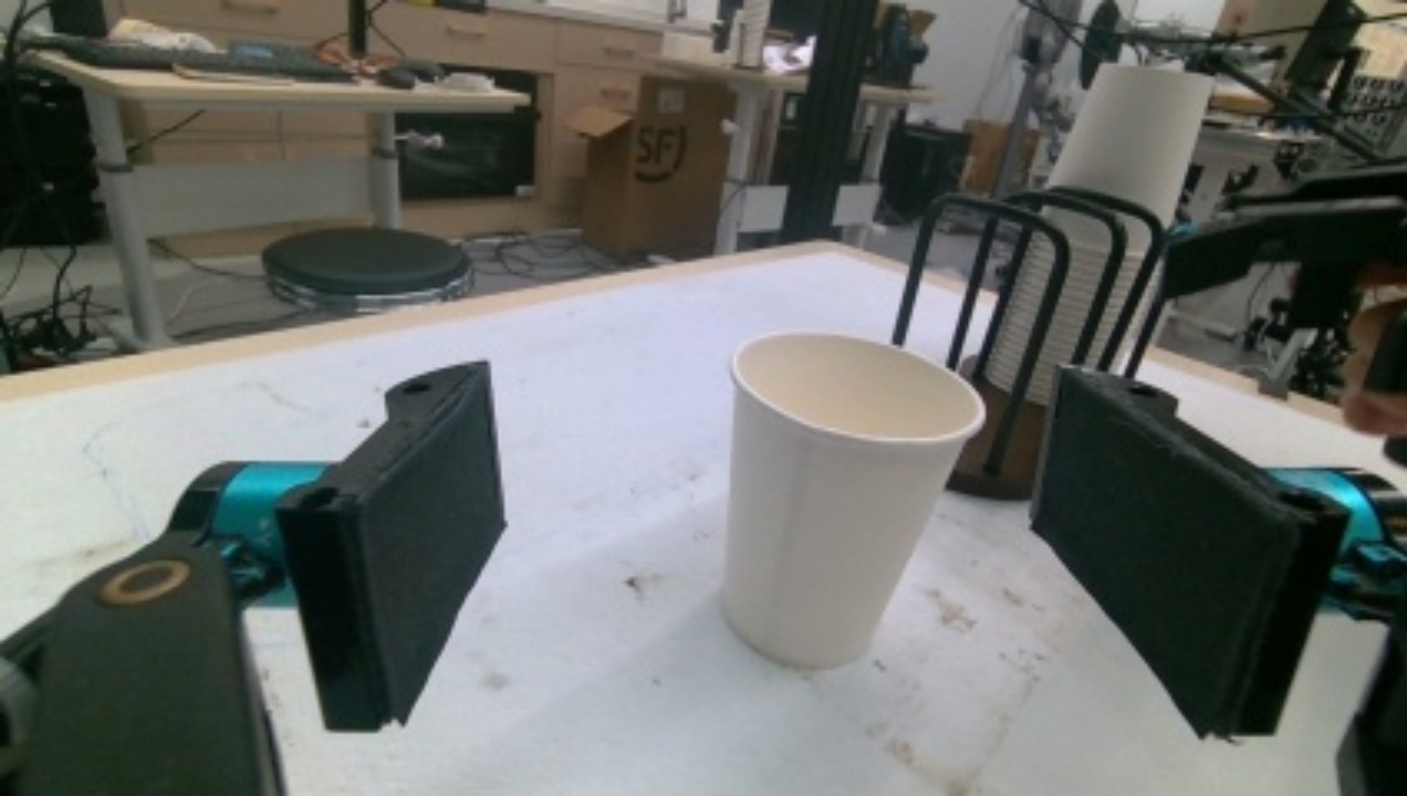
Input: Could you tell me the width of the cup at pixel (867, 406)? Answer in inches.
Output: Around 2.3 inches across.
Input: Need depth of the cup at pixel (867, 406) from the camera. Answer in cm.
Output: 24.0 centimetres or so.
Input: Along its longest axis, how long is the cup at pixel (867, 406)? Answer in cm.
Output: Estimated 10.5 centimetres.
